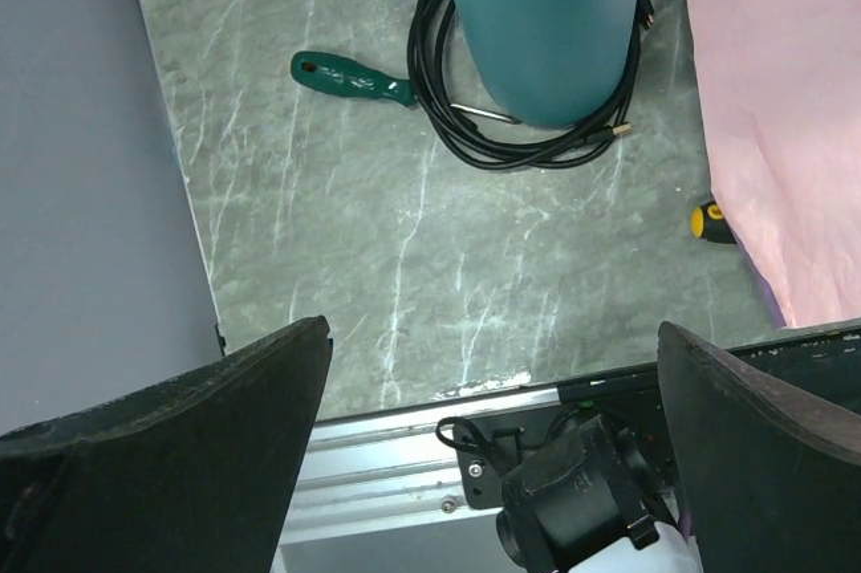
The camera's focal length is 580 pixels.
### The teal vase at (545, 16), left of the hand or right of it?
right

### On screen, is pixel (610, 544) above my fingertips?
no

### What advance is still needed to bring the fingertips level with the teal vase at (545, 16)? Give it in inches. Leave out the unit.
4.9

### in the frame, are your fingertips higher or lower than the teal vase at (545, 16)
lower

